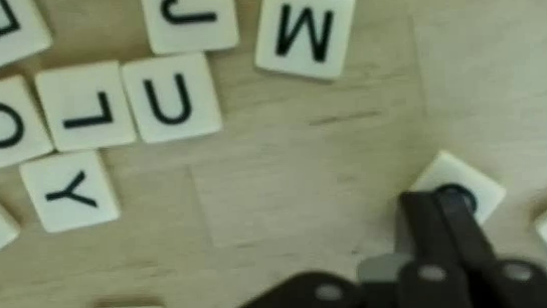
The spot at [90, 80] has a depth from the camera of 0.161 m.
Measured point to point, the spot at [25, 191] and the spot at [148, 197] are 0.029 m apart.
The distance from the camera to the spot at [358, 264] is 0.181 m.
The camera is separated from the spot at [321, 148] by 0.169 m.
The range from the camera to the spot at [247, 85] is 0.164 m.
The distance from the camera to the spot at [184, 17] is 0.154 m.
